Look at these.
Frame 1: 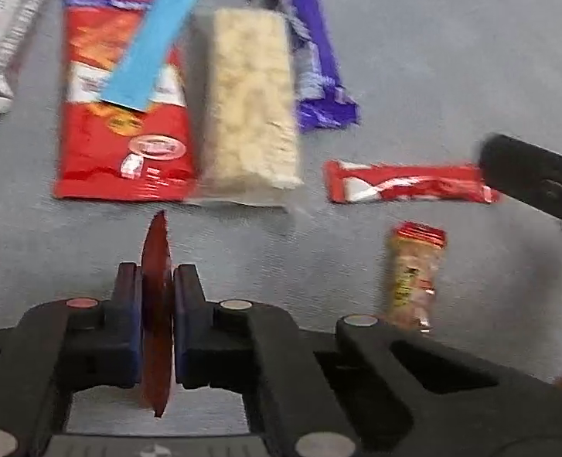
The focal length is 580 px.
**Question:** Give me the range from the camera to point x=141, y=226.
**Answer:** 0.242 m.

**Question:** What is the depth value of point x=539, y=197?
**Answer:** 0.180 m.

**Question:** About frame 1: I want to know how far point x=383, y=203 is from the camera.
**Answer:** 0.286 m.

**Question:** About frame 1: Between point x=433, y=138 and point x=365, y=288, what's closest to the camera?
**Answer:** Point x=365, y=288.

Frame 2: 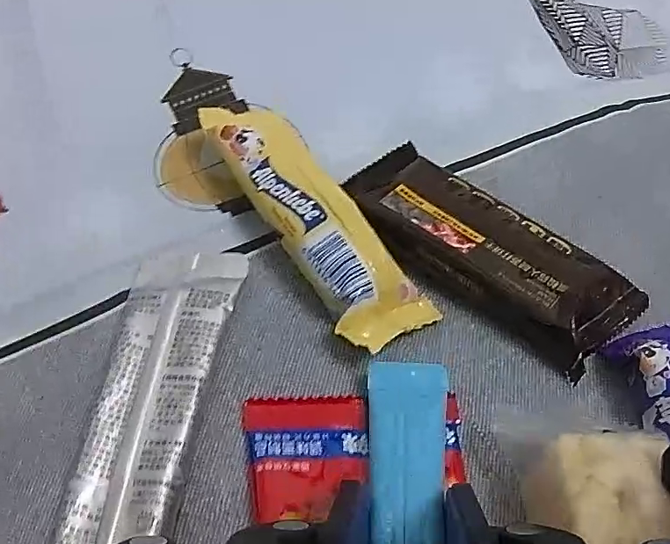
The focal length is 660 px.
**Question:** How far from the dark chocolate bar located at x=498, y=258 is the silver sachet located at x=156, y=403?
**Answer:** 0.125 m.

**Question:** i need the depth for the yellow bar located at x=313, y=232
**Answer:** 0.217 m.

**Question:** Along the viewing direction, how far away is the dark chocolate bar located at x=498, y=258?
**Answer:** 0.225 m.

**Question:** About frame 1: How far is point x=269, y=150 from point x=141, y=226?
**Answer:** 0.064 m.

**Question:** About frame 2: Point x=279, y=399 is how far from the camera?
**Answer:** 0.191 m.

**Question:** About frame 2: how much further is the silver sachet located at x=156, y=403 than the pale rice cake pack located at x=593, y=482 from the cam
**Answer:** 0.036 m.

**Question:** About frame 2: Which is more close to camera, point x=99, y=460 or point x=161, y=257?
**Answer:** Point x=99, y=460.

